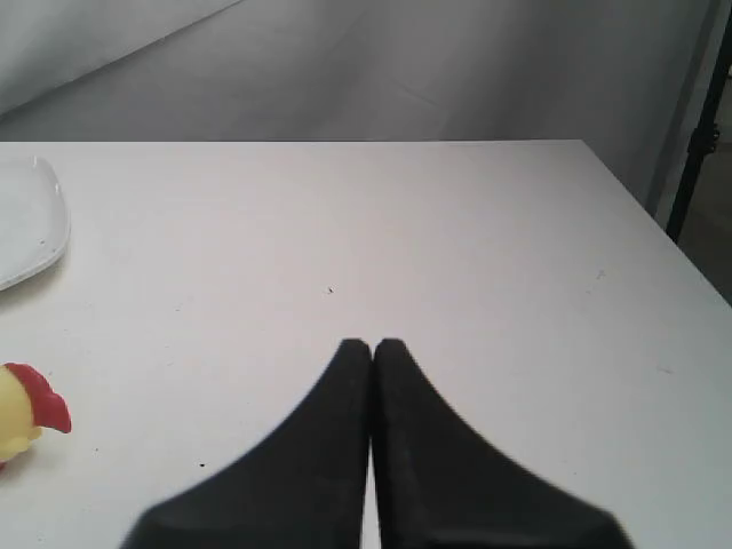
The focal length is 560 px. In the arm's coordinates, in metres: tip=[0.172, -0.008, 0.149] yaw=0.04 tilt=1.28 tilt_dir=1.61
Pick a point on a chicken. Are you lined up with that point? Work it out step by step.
Chicken: at (31, 406)
Going straight down, the gripper lands: below the image
Error right in the image ≈ -0.164 m
Error up in the image ≈ 0.106 m
Image right, in the arm's axes = (cos(yaw), sin(yaw)) = (cos(0.04), sin(0.04)) = (0.999, 0.040)
Image up, in the arm's axes = (-sin(yaw), cos(yaw)) = (-0.040, 0.999)
Move = error right × image right + error up × image up = -0.164 × (0.999, 0.040) + 0.106 × (-0.040, 0.999) = (-0.168, 0.099) m
Goal = tip + move = (0.172, -0.008) + (-0.168, 0.099) = (0.004, 0.091) m
Length of the move = √((-0.168)² + 0.099²) = 0.195 m
Lined up (within 0.02 m)? 0.195 ≥ 0.02, so no
